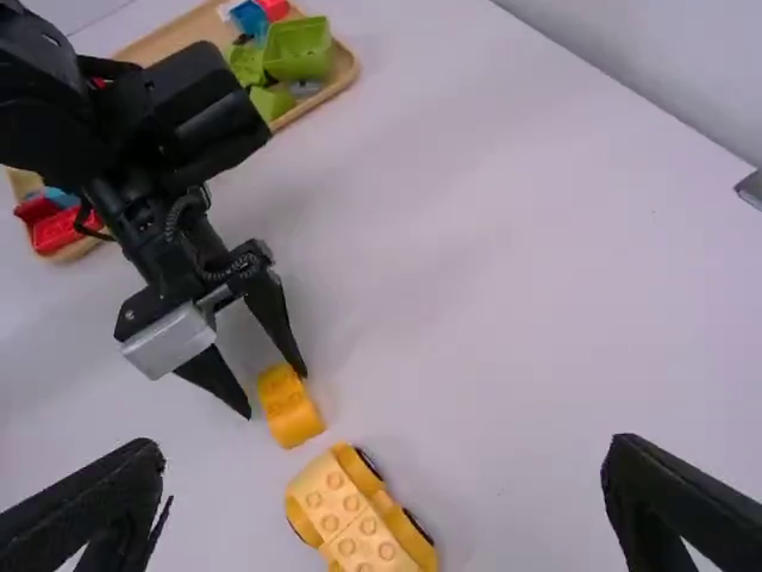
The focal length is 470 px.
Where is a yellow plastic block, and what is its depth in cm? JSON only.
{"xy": [292, 416], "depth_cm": 31.8}
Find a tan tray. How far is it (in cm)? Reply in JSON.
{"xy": [199, 24], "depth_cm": 59.2}
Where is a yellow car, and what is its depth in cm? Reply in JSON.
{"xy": [342, 511], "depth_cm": 26.7}
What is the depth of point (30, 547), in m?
0.06
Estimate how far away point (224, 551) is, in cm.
30.7
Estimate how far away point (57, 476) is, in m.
0.35
